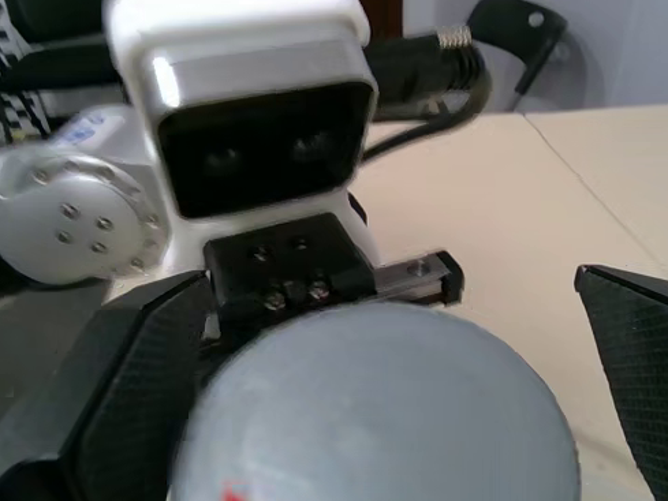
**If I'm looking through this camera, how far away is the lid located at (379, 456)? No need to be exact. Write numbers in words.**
seven centimetres

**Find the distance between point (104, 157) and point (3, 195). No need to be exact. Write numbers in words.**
four centimetres

